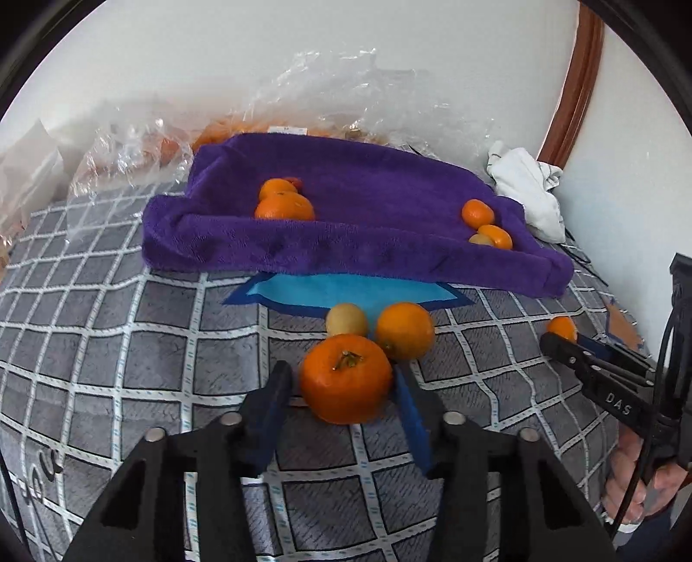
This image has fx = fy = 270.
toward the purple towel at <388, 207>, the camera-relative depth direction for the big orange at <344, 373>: farther
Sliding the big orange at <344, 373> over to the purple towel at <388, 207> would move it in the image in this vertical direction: up.
